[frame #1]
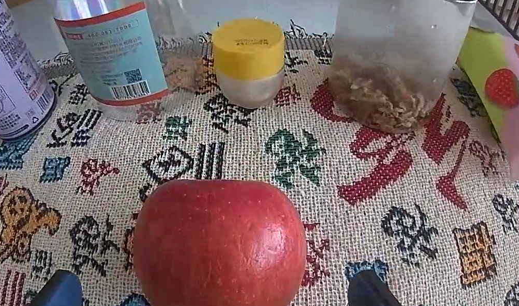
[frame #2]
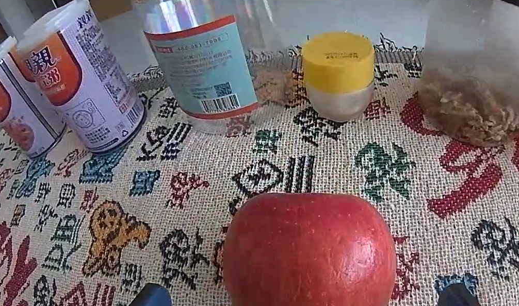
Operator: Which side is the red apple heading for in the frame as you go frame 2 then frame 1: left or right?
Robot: left
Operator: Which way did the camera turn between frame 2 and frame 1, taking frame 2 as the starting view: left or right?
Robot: right
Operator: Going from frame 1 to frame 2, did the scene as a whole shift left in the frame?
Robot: no
